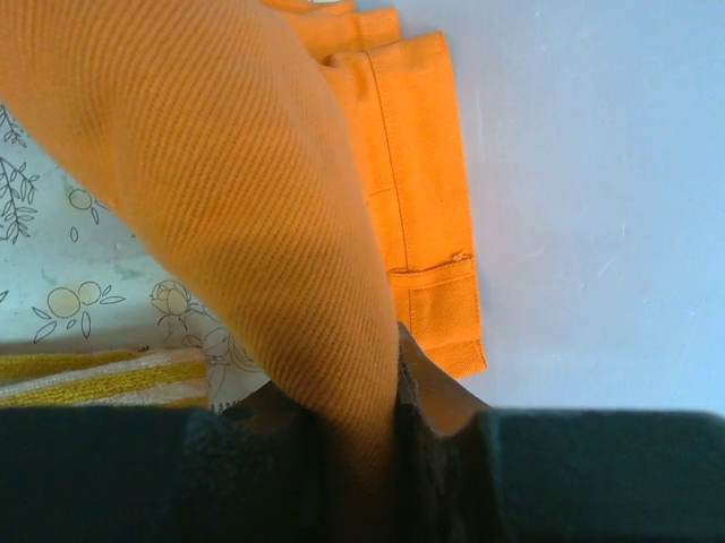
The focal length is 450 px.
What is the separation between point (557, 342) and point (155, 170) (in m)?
0.23

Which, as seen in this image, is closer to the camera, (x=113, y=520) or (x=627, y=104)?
(x=113, y=520)

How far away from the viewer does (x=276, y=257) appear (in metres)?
0.08

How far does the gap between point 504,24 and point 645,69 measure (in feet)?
0.23

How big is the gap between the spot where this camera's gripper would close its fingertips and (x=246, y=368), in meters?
0.12

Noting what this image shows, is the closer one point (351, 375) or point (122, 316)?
point (351, 375)

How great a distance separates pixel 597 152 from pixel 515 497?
8.21 inches

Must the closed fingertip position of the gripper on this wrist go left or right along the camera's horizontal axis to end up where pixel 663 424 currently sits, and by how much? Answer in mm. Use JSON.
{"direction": "right", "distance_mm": 23}

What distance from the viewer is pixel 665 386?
21.5 cm

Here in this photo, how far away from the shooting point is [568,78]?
0.20 m

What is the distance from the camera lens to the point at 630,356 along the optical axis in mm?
223

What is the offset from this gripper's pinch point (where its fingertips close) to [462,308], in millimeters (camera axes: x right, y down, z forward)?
(59, 1, 121)

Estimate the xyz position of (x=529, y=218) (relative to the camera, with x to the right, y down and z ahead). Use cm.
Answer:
(8.7, -3.1, 23.7)

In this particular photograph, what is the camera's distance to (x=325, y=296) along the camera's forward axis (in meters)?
0.08

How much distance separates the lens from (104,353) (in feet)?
0.62

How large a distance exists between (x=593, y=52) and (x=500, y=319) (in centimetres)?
14.9

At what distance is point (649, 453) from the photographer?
3.2 cm

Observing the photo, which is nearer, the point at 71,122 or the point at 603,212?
the point at 71,122

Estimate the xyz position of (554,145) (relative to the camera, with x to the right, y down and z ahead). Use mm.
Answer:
(92, -64, 216)

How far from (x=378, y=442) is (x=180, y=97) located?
0.235 ft

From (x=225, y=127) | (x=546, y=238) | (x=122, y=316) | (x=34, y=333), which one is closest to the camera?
(x=225, y=127)

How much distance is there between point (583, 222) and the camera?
0.22 meters

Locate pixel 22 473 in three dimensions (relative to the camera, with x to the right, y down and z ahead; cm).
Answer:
(-2.5, 1.4, 3.2)

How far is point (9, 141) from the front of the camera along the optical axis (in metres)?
0.16

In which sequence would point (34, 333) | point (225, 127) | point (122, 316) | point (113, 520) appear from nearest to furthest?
point (113, 520) < point (225, 127) < point (34, 333) < point (122, 316)

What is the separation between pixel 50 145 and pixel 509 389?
271 mm

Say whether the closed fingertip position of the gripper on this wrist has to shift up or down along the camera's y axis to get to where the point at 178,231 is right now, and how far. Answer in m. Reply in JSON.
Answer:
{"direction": "up", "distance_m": 0.027}
